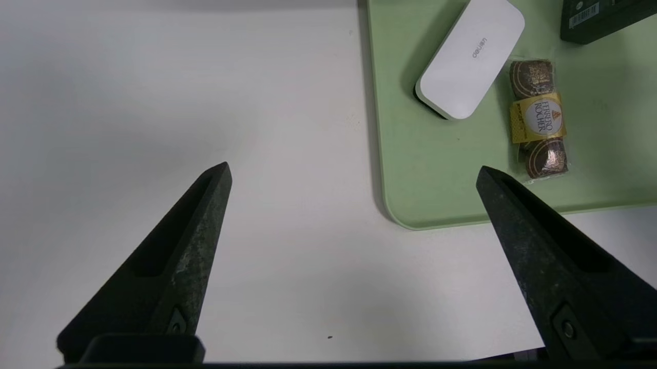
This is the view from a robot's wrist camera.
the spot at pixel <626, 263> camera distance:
14.5 inches
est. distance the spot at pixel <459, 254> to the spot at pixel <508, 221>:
10.1 inches
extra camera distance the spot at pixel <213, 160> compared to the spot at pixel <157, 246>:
8.8 inches
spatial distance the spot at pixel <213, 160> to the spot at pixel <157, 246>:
9.3 inches
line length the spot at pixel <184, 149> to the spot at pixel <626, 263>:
19.2 inches
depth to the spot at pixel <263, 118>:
12.3 inches
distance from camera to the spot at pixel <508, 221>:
4.1 inches
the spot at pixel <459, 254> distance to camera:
13.4 inches
